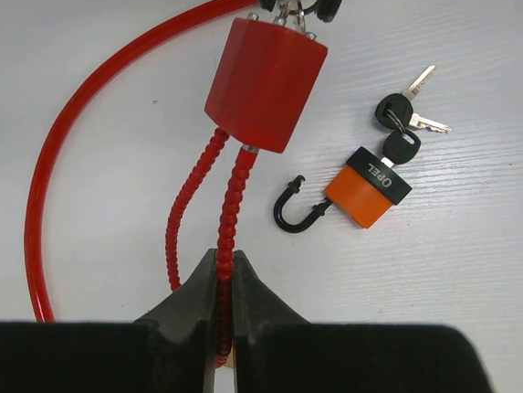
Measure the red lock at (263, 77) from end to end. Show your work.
Actual size: about 3.0 cm
Opposite edges: (239, 140), (284, 27)
Size in pixels = sqrt((284 - 239)^2 + (140 - 27)^2) = 122 px
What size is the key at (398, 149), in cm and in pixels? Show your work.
Actual size: about 2.8 cm
Opposite edges: (388, 166), (411, 131)
Size in pixels = sqrt((411 - 388)^2 + (166 - 131)^2) = 42 px
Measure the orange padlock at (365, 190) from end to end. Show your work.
Actual size: about 4.0 cm
Opposite edges: (347, 212), (387, 166)
Size in pixels = sqrt((387 - 347)^2 + (212 - 166)^2) = 61 px
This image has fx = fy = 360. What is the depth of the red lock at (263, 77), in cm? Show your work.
Distance = focal length * actual size / size in pixels = 360 * 3.0 / 122 = 8.9 cm
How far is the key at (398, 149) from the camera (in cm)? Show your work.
Distance = focal length * actual size / size in pixels = 360 * 2.8 / 42 = 24.0 cm
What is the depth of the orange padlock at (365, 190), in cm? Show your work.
Distance = focal length * actual size / size in pixels = 360 * 4.0 / 61 = 23.6 cm
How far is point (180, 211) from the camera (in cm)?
14.8
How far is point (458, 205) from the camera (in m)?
0.253
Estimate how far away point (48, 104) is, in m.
0.318
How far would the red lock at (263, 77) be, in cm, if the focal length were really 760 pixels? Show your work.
Distance = focal length * actual size / size in pixels = 760 * 3.0 / 122 = 18.7 cm
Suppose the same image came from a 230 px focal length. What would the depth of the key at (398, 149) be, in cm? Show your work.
Distance = focal length * actual size / size in pixels = 230 * 2.8 / 42 = 15.3 cm
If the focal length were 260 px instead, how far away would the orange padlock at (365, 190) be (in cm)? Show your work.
Distance = focal length * actual size / size in pixels = 260 * 4.0 / 61 = 17.0 cm
